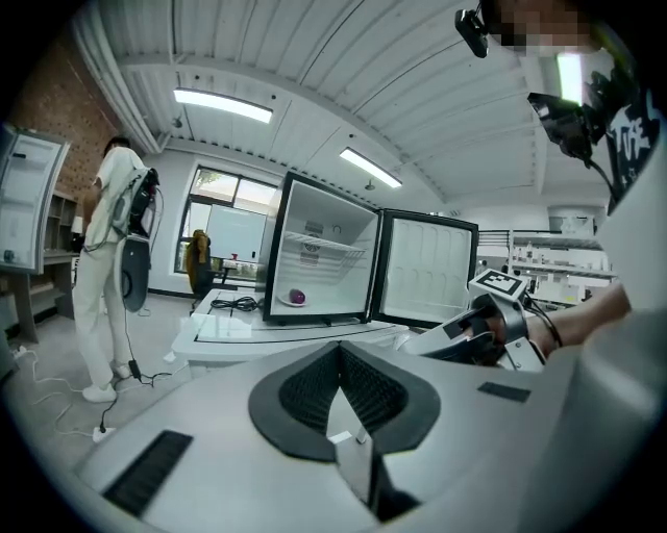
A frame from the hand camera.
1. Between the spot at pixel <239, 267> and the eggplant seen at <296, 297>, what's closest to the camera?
Comparing how far the spot at pixel <239, 267> and the eggplant seen at <296, 297> are from the camera, the nearer is the eggplant seen at <296, 297>.
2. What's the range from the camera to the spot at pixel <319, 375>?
In this image, the depth of the spot at pixel <319, 375> is roughly 0.08 meters.
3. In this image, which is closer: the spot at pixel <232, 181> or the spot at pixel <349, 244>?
Between the spot at pixel <232, 181> and the spot at pixel <349, 244>, the one closer to the camera is the spot at pixel <349, 244>.
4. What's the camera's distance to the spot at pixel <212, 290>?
The spot at pixel <212, 290> lies at roughly 0.67 meters from the camera.
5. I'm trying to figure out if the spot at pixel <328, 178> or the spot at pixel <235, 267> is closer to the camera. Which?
In the comparison between the spot at pixel <328, 178> and the spot at pixel <235, 267>, the closer to the camera is the spot at pixel <235, 267>.
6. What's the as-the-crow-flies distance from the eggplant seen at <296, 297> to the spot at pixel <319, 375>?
The eggplant seen at <296, 297> and the spot at pixel <319, 375> sit about 0.44 meters from each other.
